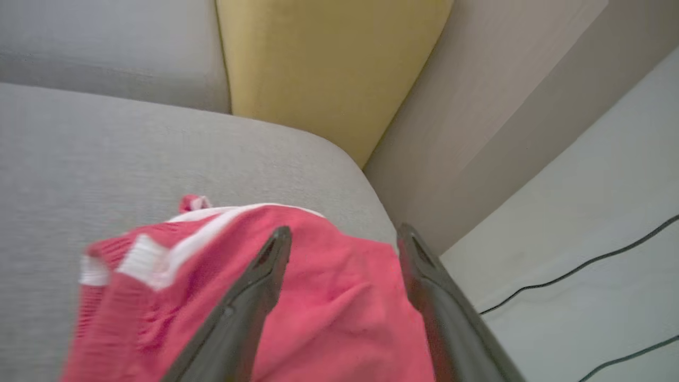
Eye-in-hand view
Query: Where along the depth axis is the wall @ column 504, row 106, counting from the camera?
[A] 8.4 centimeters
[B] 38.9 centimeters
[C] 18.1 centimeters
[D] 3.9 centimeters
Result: B
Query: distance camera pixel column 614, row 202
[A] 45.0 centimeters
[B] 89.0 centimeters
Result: A
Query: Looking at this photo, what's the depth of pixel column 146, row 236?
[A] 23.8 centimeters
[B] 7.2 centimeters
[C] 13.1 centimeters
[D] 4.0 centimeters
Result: C
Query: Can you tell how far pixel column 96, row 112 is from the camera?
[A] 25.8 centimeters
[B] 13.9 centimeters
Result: A
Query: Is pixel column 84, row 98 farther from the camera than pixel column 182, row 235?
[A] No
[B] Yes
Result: B
